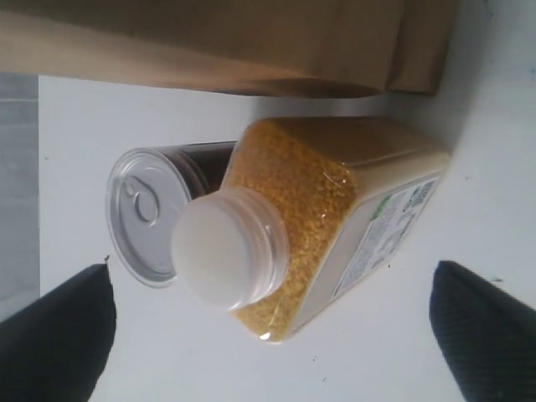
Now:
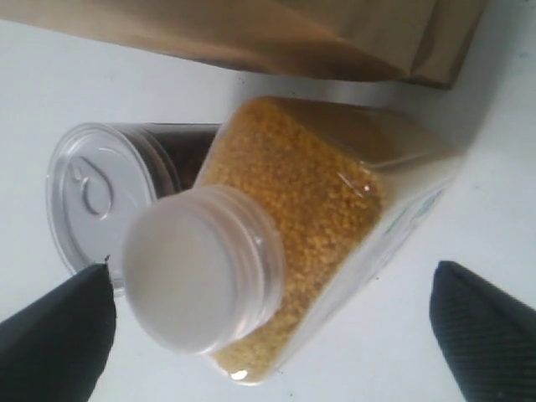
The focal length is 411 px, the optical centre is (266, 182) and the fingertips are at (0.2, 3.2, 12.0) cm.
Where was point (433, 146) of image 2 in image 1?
[418, 145]
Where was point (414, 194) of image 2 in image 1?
[391, 185]
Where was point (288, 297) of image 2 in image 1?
[295, 269]
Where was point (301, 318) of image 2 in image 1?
[306, 285]
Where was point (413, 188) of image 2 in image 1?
[387, 181]
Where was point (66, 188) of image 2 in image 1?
[121, 201]
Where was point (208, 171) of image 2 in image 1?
[229, 177]
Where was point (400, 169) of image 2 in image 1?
[373, 166]
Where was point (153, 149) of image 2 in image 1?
[188, 165]
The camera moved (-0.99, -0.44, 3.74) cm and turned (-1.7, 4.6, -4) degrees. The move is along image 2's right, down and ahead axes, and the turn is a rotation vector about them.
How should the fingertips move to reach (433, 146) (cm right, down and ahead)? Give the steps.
In image 1: (418, 145)
Lens distortion: small
Without the rotation = (418, 145) rotated by (1.7, -4.6, 4) degrees = (384, 143)
Shift in x = 384 - 433 = -49 px
Pixels from centre = 384 - 266 = 118 px
Depth = (focal length × move right - pixels from centre × move ahead) / shift = (411 × (-0.99) - 118 × 3.74) / (-49) = (-406.89 - 441.32) / (-49) = -848.21 / (-49) = 17.3 cm
Right of the camera = (x - centre x) × depth / focal length = (433 - 266) × 17.3 / 411 = 7.0 cm
Down from the camera = (y - centre y) × depth / focal length = (146 - 182) × 17.3 / 411 = -1.5 cm
From the fingertips = (right, down, depth) - fingertips = (7.0, -1.5, 17.3) - (0.2, 3.2, 12.0) = (6.8, -4.7, 5.3) cm
Would the fingertips close on that exact spot? no
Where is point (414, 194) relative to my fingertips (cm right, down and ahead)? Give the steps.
In image 1: (391, 185)
Lens distortion: small
Without the rotation = (391, 185) rotated by (1.7, -4.6, 4) degrees = (356, 180)
Shift in x = 356 - 414 = -58 px
Pixels from centre = 356 - 266 = 90 px
Depth = (focal length × move right - pixels from centre × move ahead) / shift = (411 × (-0.99) - 90 × 3.74) / (-58) = (-406.89 - 336.6) / (-58) = -743.49 / (-58) = 12.8 cm
Right of the camera = (x - centre x) × depth / focal length = (414 - 266) × 12.8 / 411 = 4.6 cm
Down from the camera = (y - centre y) × depth / focal length = (194 - 182) × 12.8 / 411 = 0.4 cm
From the fingertips = (right, down, depth) - fingertips = (4.6, 0.4, 12.8) - (0.2, 3.2, 12.0) = (4.4, -2.8, 0.8) cm
Would the fingertips close on that exact spot? no
